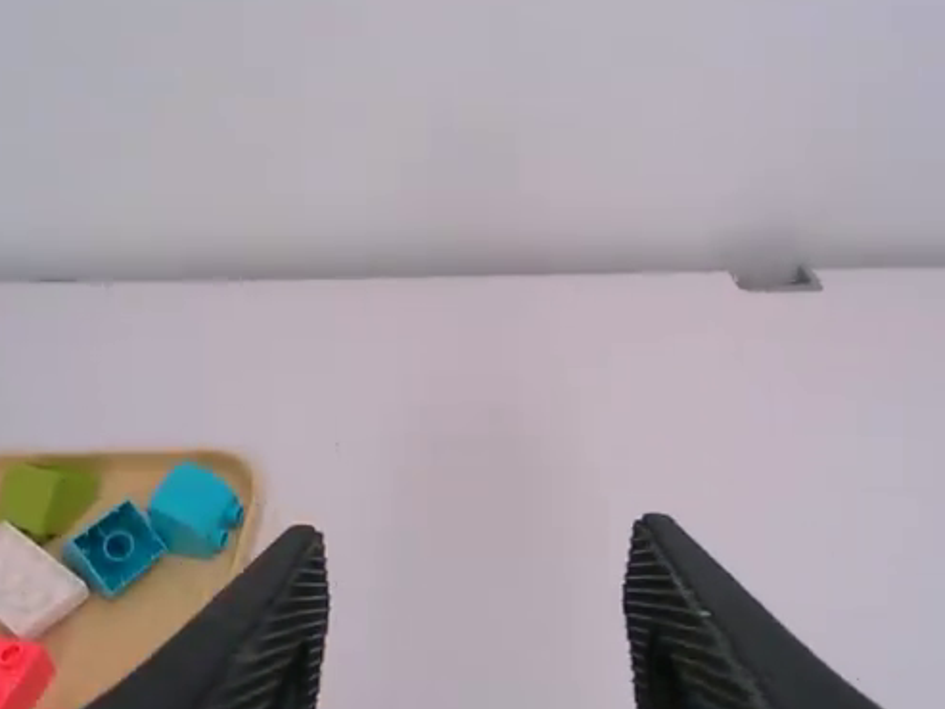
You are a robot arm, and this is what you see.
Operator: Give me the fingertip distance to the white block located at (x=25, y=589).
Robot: Approx. 331 millimetres.
